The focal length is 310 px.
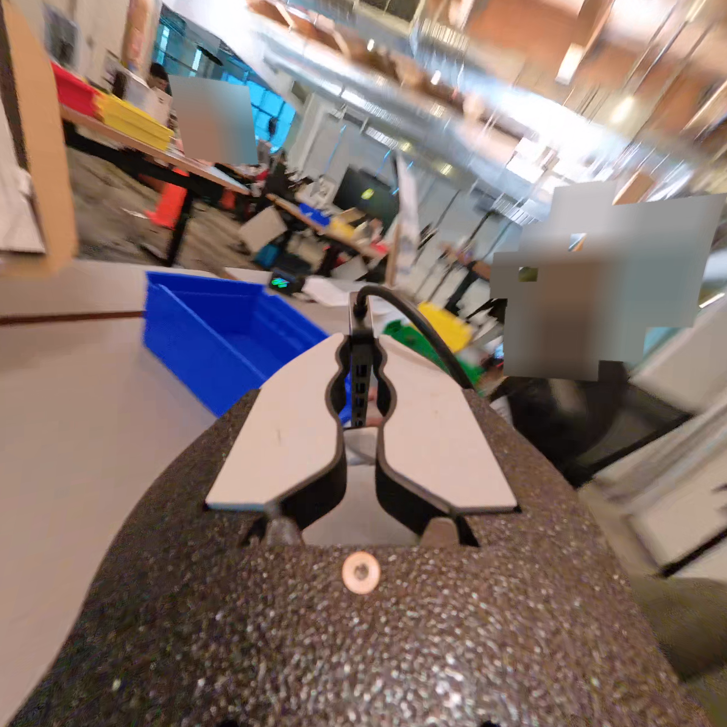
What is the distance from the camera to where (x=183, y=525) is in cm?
5.9

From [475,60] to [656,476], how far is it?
418.8 cm

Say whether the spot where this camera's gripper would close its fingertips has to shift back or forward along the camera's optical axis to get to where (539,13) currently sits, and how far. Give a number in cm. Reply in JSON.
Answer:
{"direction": "forward", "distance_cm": 284.3}

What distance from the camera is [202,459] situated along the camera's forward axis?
0.072 meters

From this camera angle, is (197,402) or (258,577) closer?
(258,577)

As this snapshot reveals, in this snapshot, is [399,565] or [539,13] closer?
[399,565]

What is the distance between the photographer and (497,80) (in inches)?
111.92

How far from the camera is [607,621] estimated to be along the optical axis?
0.047 metres

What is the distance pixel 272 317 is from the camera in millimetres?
562

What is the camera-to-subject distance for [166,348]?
0.397m

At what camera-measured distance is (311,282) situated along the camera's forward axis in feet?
3.644

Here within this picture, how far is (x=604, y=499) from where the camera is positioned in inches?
117.66

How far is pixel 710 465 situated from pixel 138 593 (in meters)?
3.913

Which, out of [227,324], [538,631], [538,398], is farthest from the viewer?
[227,324]

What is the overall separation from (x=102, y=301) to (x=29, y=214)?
0.628 ft

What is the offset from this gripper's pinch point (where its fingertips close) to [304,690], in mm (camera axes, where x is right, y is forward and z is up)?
(-7, -105, -52)

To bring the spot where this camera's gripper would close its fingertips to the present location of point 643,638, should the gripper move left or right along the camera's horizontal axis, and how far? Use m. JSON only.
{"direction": "right", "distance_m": 0.042}

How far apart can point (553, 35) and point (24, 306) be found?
470.6 centimetres

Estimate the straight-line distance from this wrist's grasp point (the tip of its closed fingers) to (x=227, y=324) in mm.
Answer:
471

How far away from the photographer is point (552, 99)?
2.760 m

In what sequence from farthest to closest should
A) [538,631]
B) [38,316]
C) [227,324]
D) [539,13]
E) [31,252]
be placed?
[539,13], [227,324], [38,316], [31,252], [538,631]

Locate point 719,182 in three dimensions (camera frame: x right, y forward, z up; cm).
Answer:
(282.2, 241.4, 143.1)

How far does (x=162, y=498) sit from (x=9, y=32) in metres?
0.453

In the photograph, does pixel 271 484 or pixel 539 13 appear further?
pixel 539 13

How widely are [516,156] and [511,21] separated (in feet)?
6.072

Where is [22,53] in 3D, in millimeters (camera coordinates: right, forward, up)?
(-303, 270, 274)

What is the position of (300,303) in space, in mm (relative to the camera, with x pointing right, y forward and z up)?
(-179, 861, 168)
